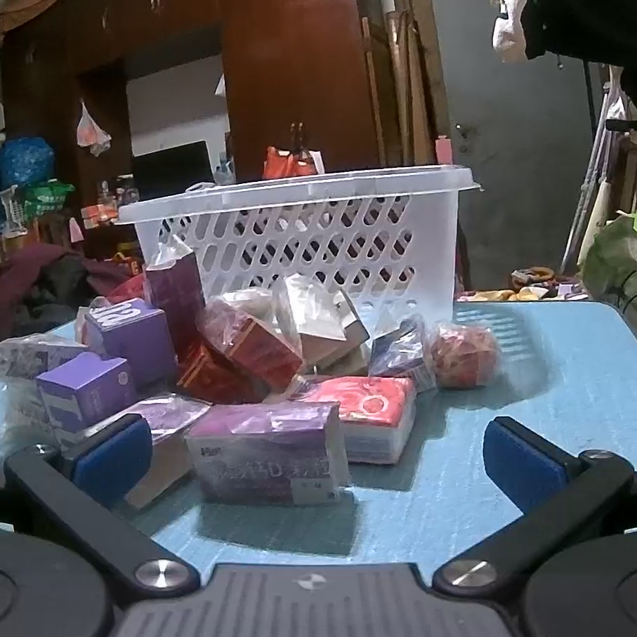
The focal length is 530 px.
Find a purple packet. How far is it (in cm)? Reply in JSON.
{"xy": [270, 452], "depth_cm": 20.8}
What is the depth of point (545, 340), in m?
0.372
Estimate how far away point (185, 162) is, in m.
3.048
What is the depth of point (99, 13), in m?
2.712
